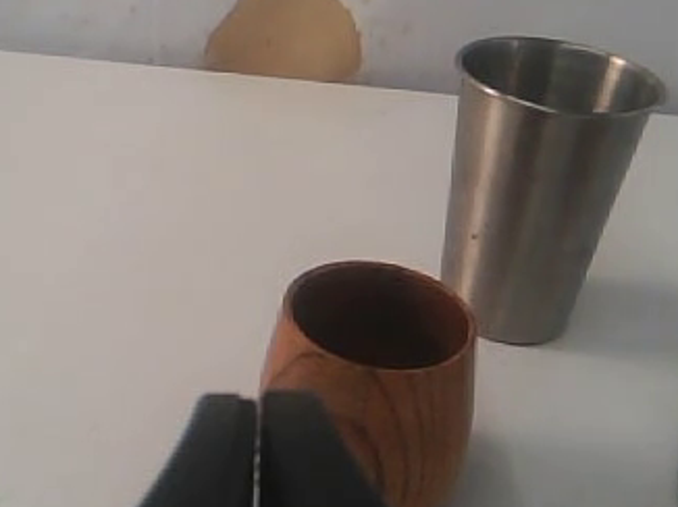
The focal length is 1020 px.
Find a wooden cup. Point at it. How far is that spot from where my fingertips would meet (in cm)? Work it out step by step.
Where the fingertips would meet: pixel (254, 449), depth ≈ 12.0 cm
Wooden cup: pixel (375, 383), depth ≈ 31.8 cm
Ahead = object depth − fingertip depth = 31.8 − 12.0 = 19.8 cm
Right of the fingertips ≈ 4.0 cm
Down from the fingertips ≈ 3.2 cm
Distance = √(ahead² + right² + down²) = √(19.8² + 4.0² + 3.2²) = 20.5 cm
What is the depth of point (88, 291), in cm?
48.4
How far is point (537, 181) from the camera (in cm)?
41.8
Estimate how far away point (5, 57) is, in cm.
73.8
